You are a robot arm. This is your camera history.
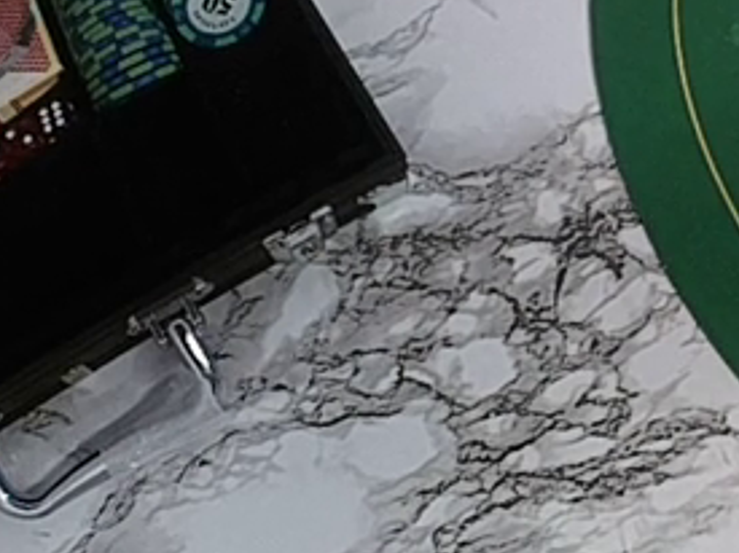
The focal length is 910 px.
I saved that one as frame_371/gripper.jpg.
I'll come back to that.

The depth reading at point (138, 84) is 34.1 cm.
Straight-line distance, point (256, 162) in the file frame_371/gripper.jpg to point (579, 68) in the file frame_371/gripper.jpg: 13.7 cm.
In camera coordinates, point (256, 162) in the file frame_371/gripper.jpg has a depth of 35.2 cm.
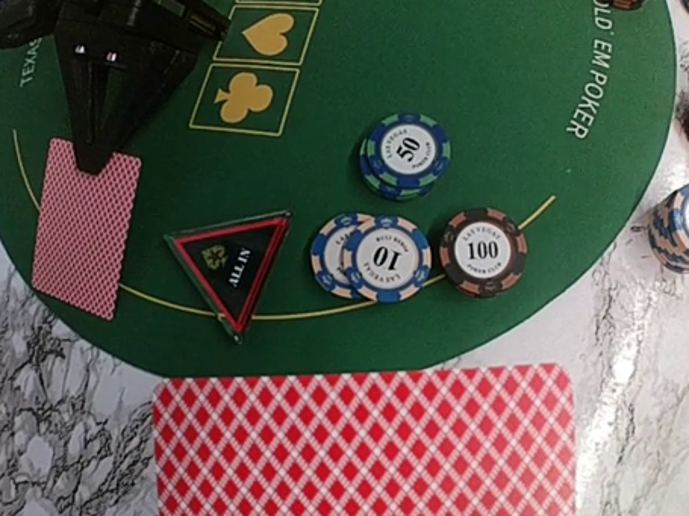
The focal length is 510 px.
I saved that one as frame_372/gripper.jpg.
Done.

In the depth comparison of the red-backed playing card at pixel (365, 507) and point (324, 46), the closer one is the red-backed playing card at pixel (365, 507).
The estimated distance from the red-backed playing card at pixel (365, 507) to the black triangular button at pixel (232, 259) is 19.5 cm.
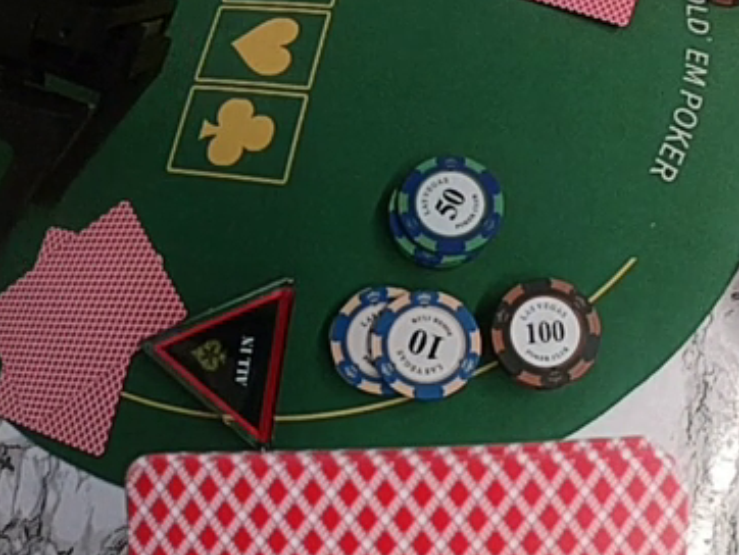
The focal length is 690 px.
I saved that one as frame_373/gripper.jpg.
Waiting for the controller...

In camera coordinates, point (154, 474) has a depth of 7.2 cm.
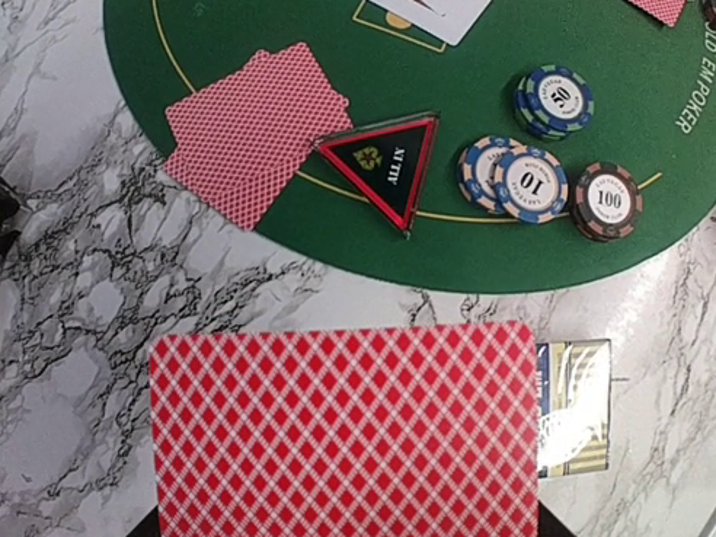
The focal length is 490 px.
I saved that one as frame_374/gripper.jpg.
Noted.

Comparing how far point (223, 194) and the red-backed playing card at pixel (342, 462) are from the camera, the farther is point (223, 194).
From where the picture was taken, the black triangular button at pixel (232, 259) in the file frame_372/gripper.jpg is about 24.9 cm away.
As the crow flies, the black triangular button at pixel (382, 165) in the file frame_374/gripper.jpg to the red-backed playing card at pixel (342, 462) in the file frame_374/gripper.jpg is 18.8 cm.
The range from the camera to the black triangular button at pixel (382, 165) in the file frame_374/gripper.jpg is 24.1 cm.
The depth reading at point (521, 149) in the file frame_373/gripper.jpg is 27.6 cm.
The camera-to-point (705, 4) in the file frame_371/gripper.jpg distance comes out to 36.7 cm.
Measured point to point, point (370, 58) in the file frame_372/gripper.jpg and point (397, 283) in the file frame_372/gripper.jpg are 13.0 cm apart.
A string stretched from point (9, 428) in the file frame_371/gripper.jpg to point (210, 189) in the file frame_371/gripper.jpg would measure 12.6 cm.
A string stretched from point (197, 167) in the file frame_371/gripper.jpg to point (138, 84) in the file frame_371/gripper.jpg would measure 4.0 cm.
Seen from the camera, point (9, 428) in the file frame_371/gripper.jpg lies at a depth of 34.8 cm.
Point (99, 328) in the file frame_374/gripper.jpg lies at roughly 23.7 cm from the camera.
